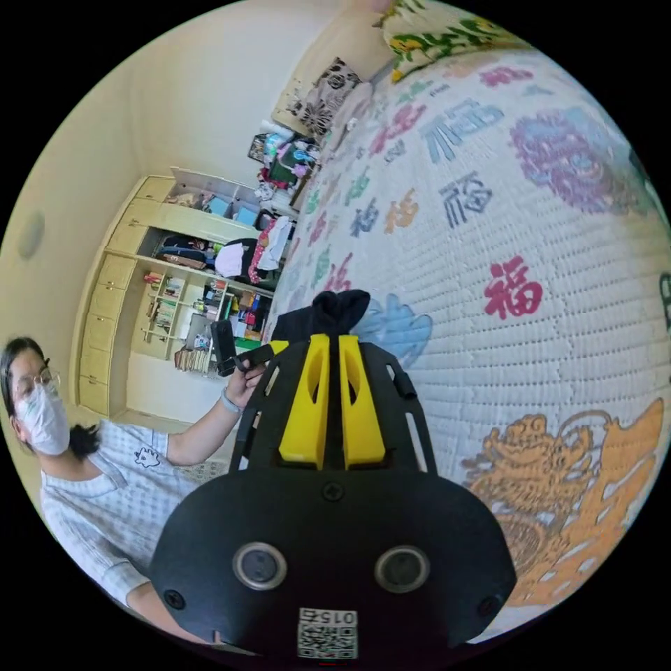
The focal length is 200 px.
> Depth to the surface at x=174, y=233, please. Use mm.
1712 millimeters.
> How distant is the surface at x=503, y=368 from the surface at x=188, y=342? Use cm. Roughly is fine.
278 centimeters.
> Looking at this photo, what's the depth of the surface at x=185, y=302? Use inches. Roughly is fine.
84 inches.
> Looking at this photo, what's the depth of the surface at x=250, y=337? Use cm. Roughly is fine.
243 centimeters.
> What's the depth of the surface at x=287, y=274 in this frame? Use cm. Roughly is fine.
75 centimeters.
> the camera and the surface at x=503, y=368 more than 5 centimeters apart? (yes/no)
Yes.
